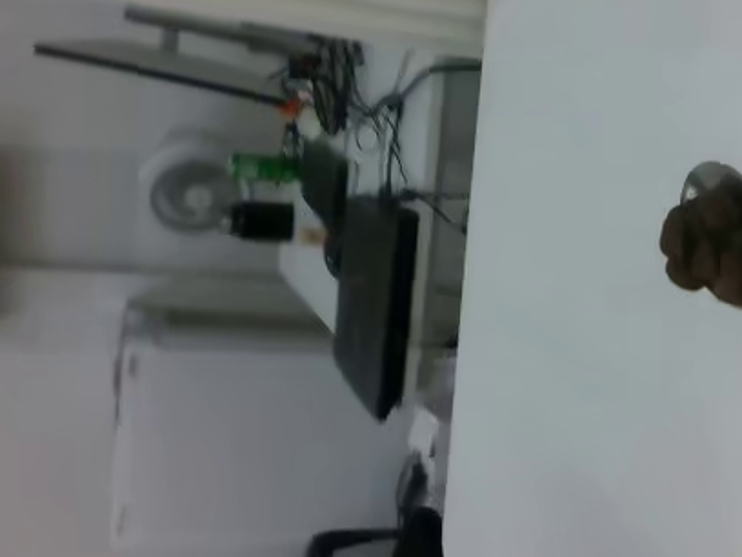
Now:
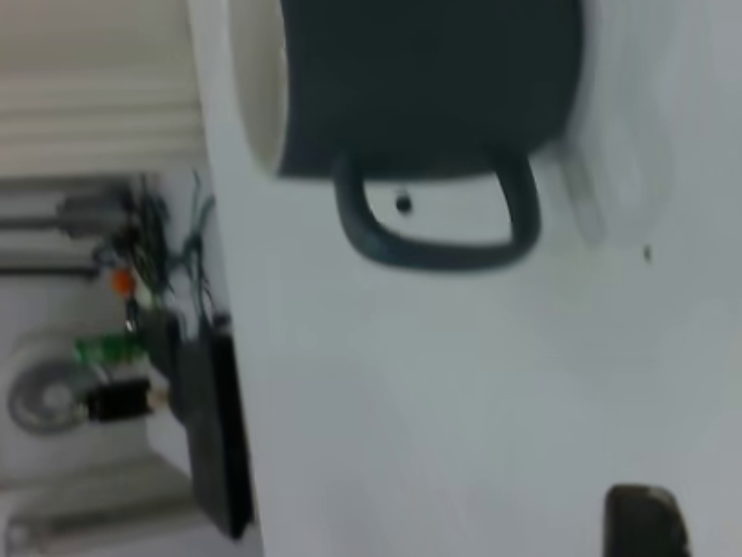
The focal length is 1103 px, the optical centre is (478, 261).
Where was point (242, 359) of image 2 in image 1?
[471, 283]
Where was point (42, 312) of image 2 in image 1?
[198, 110]
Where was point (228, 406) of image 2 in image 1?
[400, 286]
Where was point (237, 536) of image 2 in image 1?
[382, 416]
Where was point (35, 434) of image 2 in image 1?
[170, 227]
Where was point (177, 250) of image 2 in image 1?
[368, 101]
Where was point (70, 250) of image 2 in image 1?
[250, 67]
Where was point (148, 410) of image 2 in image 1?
[288, 238]
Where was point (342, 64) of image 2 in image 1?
out of view
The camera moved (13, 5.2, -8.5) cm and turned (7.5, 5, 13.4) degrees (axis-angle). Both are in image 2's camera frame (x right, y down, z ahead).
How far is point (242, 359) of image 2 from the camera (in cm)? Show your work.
In image 1: (471, 283)
Lens distortion: small
With the camera's turn undone = (471, 283) rotated by (-7.5, -5, -13.4) degrees = (397, 440)
Parallax in x = 397 - 242 = 155 px
Pixels from centre = 397 - 478 = -81 px
Depth = (focal length * move right - pixels from centre * move ahead) / parallax = (1103 * 13 - (-81) * (-8.5)) / 155 = (14339 - 688.5) / 155 = 13650.5 / 155 = 88.1 cm
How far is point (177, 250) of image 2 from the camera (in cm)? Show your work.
In image 1: (368, 101)
Lens distortion: small
With the camera's turn undone = (368, 101) rotated by (-7.5, -5, -13.4) degrees = (254, 285)
Parallax in x = 254 - 177 = 77 px
Pixels from centre = 254 - 478 = -224 px
Depth = (focal length * move right - pixels from centre * move ahead) / parallax = (1103 * 13 - (-224) * (-8.5)) / 77 = (14339 - 1904) / 77 = 12435 / 77 = 161.5 cm
